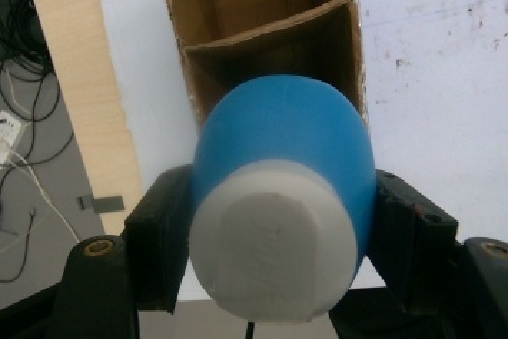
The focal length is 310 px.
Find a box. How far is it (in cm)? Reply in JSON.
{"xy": [249, 36], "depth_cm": 17.7}
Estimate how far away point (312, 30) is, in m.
0.226
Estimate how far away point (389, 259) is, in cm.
8.1
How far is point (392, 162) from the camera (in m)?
0.341
